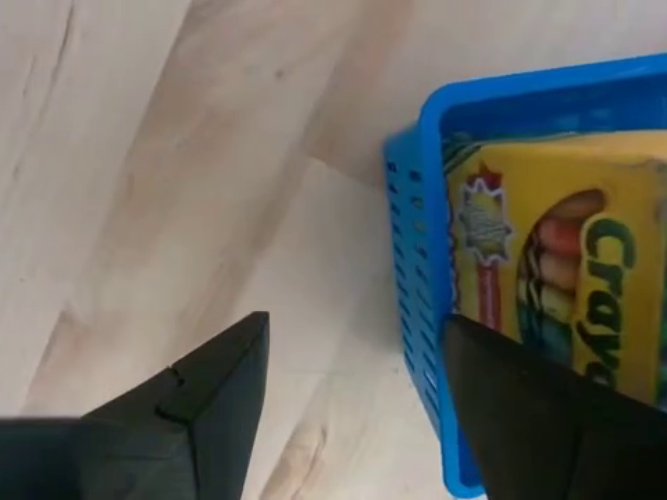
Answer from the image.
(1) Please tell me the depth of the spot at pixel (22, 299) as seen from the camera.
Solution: ~0.133 m.
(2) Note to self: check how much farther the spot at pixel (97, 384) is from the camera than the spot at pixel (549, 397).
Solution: ~0.079 m.
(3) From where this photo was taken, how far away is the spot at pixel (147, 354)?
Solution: ~0.149 m.
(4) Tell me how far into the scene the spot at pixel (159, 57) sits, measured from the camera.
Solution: ~0.129 m.
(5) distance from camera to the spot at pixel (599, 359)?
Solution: ~0.082 m.
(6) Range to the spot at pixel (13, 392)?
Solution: ~0.139 m.
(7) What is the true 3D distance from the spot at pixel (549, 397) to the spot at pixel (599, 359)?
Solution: ~0.023 m.
